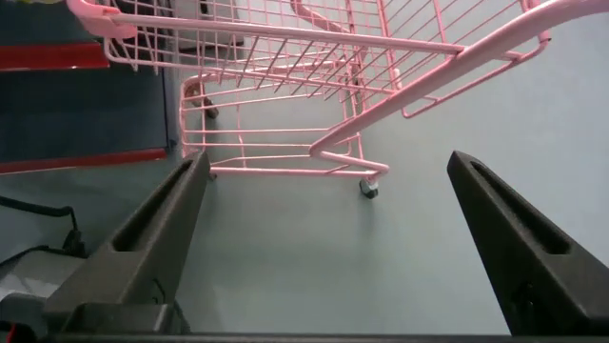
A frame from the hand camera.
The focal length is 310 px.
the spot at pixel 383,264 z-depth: 1016 millimetres.
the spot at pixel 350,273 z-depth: 989 millimetres.
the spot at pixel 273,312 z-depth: 923 millimetres.
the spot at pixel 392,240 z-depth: 1039 millimetres.
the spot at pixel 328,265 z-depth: 981 millimetres.
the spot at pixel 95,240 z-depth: 867 millimetres.
